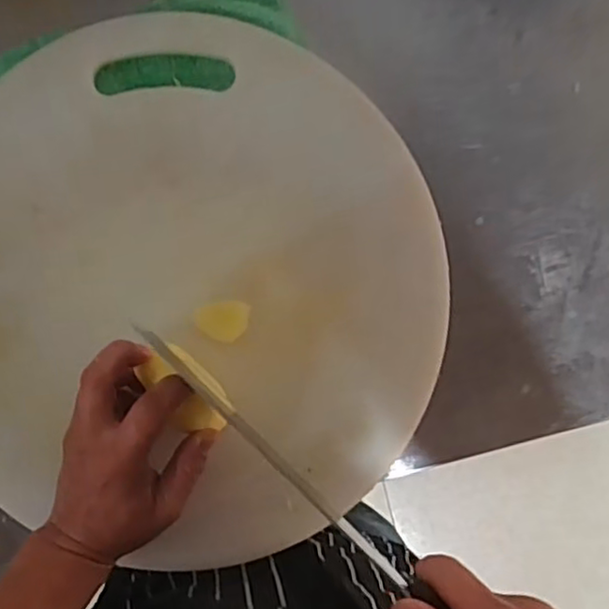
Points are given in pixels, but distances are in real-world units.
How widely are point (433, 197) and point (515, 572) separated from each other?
1.20 metres

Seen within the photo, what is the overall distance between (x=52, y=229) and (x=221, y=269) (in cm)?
11.8

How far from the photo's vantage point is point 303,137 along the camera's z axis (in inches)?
18.05

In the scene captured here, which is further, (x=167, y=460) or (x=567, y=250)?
(x=567, y=250)

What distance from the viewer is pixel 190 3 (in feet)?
1.51

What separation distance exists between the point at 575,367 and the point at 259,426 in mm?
233

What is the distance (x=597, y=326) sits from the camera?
512 mm

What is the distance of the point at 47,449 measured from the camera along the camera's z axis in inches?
16.60

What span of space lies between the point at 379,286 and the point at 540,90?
0.17 meters

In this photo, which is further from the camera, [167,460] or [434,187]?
[434,187]

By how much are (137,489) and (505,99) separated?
14.10 inches

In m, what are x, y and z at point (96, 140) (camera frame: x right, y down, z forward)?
(-0.140, -0.108, 0.438)

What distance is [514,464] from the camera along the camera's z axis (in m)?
1.43

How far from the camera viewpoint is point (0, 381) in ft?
1.36

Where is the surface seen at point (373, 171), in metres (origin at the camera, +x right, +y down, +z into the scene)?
(0.041, -0.084, 0.460)

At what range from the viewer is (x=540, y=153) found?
500 millimetres

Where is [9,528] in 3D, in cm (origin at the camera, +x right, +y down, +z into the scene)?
(-22.4, 17.0, 45.4)

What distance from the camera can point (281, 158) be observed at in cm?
45.9

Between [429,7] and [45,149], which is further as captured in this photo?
[429,7]

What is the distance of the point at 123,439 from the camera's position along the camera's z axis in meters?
0.38

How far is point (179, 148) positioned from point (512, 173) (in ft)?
0.75
